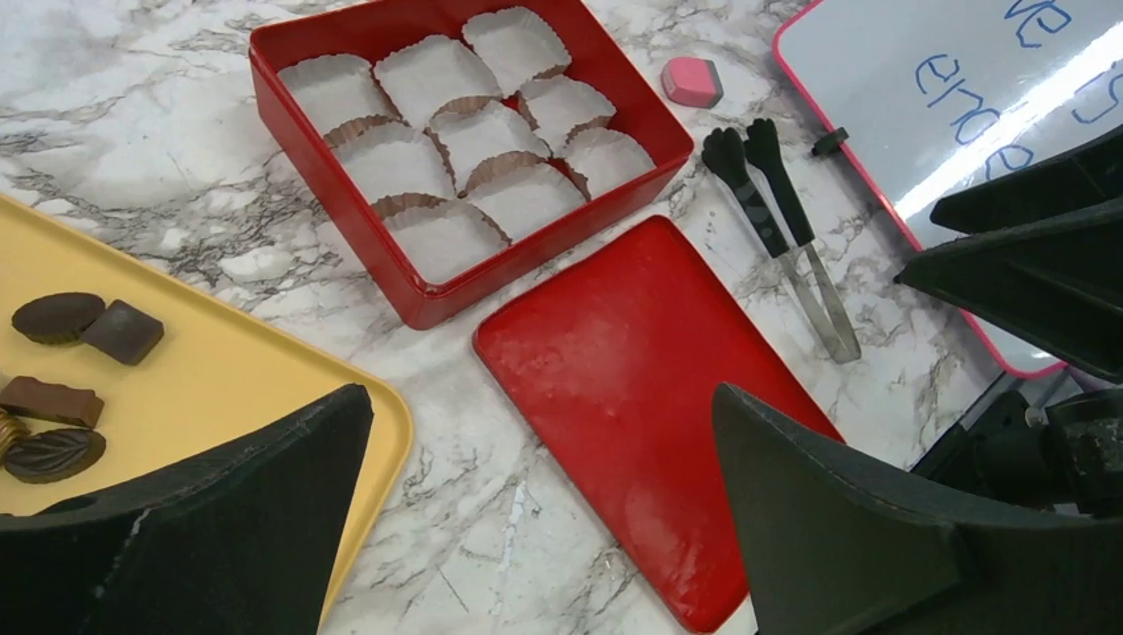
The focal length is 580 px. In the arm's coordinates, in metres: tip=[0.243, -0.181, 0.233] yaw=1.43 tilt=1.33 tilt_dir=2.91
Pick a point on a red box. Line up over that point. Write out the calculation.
Red box: pixel (368, 29)
Spot straight below the gripper: (426, 506)
Gap right in the image ~ -0.076 m
Gap up in the image ~ 0.311 m
Image right, in the arm's axes = (cos(yaw), sin(yaw)) = (cos(1.43), sin(1.43)) = (0.140, 0.990)
Image up, in the arm's axes = (-sin(yaw), cos(yaw)) = (-0.990, 0.140)
Move = gap right * image right + gap up * image up = -0.076 * (0.140, 0.990) + 0.311 * (-0.990, 0.140) = (-0.319, -0.032) m
Goal = tip + move = (0.243, -0.181) + (-0.319, -0.032) = (-0.076, -0.213) m
Length of the move = sqrt((-0.319)**2 + (-0.032)**2) = 0.321 m
Lined up before the move (within 0.02 m)? 0.321 >= 0.02, so no
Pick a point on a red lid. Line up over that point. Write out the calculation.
Red lid: pixel (609, 351)
Spot straight below the gripper: (426, 506)
Gap right in the image ~ 0.119 m
Gap up in the image ~ 0.112 m
Image right, in the arm's axes = (cos(yaw), sin(yaw)) = (cos(1.43), sin(1.43)) = (0.140, 0.990)
Image up, in the arm's axes = (-sin(yaw), cos(yaw)) = (-0.990, 0.140)
Move = gap right * image right + gap up * image up = 0.119 * (0.140, 0.990) + 0.112 * (-0.990, 0.140) = (-0.094, 0.133) m
Goal = tip + move = (0.243, -0.181) + (-0.094, 0.133) = (0.149, -0.048) m
Length of the move = sqrt((-0.094)**2 + 0.133**2) = 0.163 m
Lined up before the move (within 0.02 m)? 0.163 >= 0.02, so no
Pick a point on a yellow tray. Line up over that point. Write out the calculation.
Yellow tray: pixel (228, 376)
Spot straight below the gripper: (426, 506)
Gap right in the image ~ -0.117 m
Gap up in the image ~ 0.065 m
Image right, in the arm's axes = (cos(yaw), sin(yaw)) = (cos(1.43), sin(1.43)) = (0.140, 0.990)
Image up, in the arm's axes = (-sin(yaw), cos(yaw)) = (-0.990, 0.140)
Move = gap right * image right + gap up * image up = -0.117 * (0.140, 0.990) + 0.065 * (-0.990, 0.140) = (-0.081, -0.107) m
Goal = tip + move = (0.243, -0.181) + (-0.081, -0.107) = (0.162, -0.288) m
Length of the move = sqrt((-0.081)**2 + (-0.107)**2) = 0.134 m
Lined up before the move (within 0.02 m)? 0.134 >= 0.02, so no
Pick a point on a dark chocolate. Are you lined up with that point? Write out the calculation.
Dark chocolate: pixel (52, 455)
Spot straight below the gripper: (426, 506)
Gap right in the image ~ -0.179 m
Gap up in the image ~ 0.014 m
Image right, in the arm's axes = (cos(yaw), sin(yaw)) = (cos(1.43), sin(1.43)) = (0.140, 0.990)
Image up, in the arm's axes = (-sin(yaw), cos(yaw)) = (-0.990, 0.140)
Move = gap right * image right + gap up * image up = -0.179 * (0.140, 0.990) + 0.014 * (-0.990, 0.140) = (-0.039, -0.175) m
Goal = tip + move = (0.243, -0.181) + (-0.039, -0.175) = (0.204, -0.356) m
Length of the move = sqrt((-0.039)**2 + (-0.175)**2) = 0.179 m
Lined up (within 0.02 m)? 0.179 >= 0.02, so no
